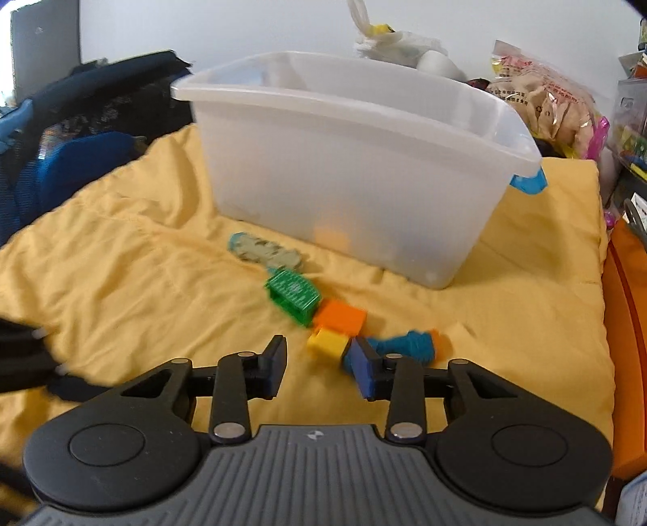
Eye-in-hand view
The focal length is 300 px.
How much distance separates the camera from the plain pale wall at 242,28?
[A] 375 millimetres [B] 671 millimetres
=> B
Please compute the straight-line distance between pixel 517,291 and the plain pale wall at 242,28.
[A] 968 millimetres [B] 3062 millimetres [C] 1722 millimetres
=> A
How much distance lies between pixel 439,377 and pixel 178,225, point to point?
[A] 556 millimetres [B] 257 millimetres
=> B
